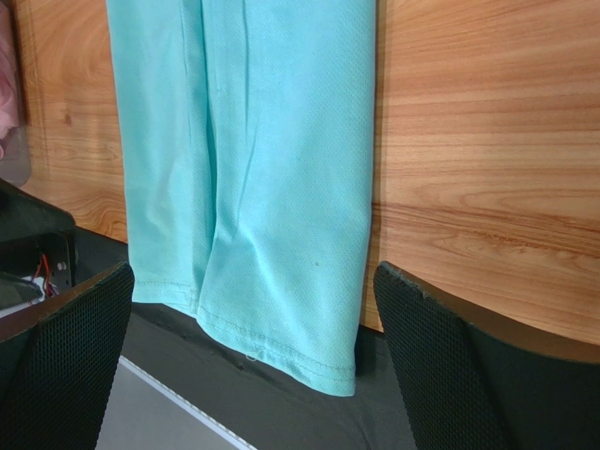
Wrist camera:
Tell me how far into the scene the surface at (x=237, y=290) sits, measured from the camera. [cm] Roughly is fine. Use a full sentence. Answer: From the lens, the surface at (x=237, y=290) is about 25 cm away.
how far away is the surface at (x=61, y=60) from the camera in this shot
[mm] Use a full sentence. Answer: The camera is separated from the surface at (x=61, y=60) by 393 mm.
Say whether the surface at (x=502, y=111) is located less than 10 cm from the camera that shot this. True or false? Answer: False.
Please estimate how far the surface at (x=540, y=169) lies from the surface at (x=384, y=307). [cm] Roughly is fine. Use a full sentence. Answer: In the real scene, the surface at (x=540, y=169) and the surface at (x=384, y=307) are separated by 8 cm, point to point.
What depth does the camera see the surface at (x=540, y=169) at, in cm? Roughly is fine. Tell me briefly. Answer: The depth of the surface at (x=540, y=169) is 17 cm.
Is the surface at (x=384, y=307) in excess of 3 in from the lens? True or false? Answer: True.
